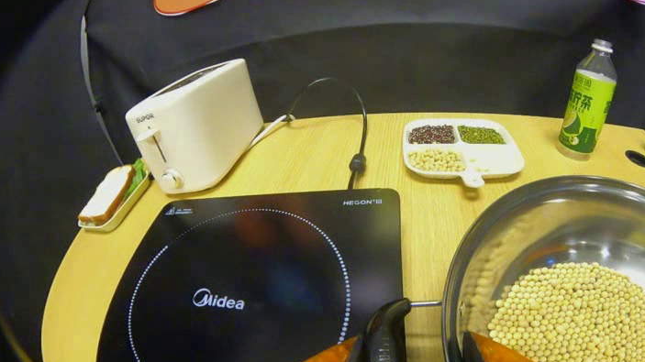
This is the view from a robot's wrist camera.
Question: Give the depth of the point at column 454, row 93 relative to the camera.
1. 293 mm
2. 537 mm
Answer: 2.

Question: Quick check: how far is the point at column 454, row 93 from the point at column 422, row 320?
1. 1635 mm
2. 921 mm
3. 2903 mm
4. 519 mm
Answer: 4.

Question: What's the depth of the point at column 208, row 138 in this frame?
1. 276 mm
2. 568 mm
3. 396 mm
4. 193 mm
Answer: 3.

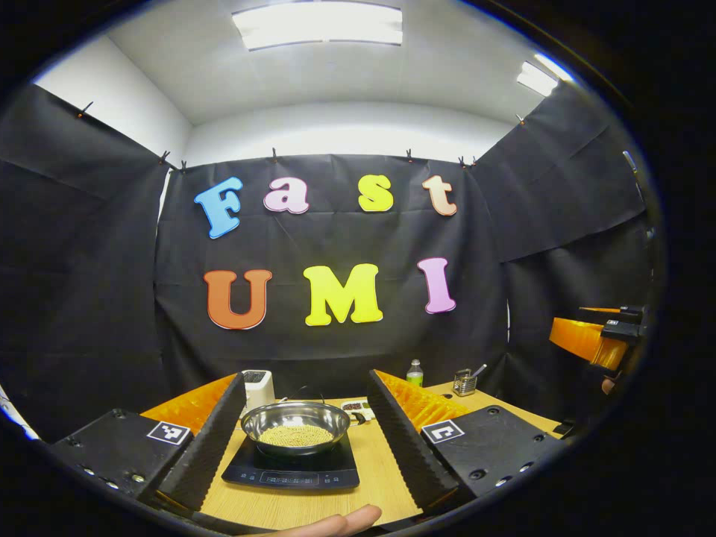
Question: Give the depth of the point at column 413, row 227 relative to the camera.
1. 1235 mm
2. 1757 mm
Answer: 1.

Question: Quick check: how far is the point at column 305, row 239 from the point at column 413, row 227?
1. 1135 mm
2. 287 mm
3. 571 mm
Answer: 3.

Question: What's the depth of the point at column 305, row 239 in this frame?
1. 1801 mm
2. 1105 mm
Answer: 2.

